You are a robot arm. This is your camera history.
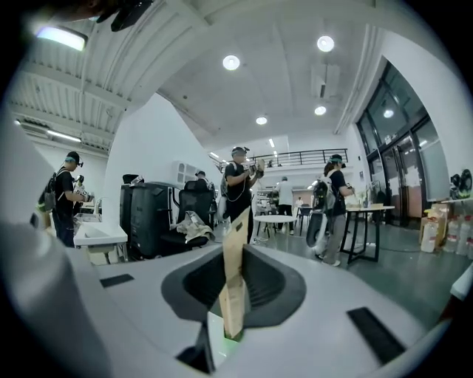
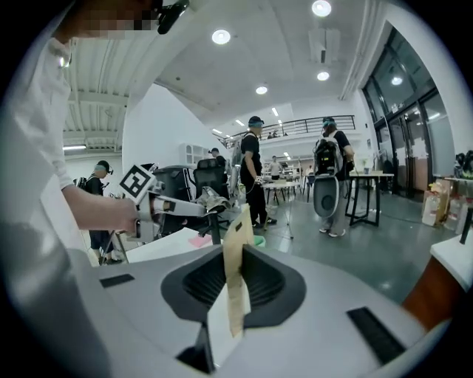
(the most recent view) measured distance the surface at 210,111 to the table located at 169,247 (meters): 8.4
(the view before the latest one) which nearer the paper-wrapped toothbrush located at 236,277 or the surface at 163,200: paper-wrapped toothbrush located at 236,277
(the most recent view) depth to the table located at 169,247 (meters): 0.5
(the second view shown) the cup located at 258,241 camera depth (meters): 0.4
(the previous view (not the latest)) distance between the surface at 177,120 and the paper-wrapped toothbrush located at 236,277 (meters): 3.9
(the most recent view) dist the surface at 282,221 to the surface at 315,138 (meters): 5.4
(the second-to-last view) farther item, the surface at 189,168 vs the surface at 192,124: surface at 192,124
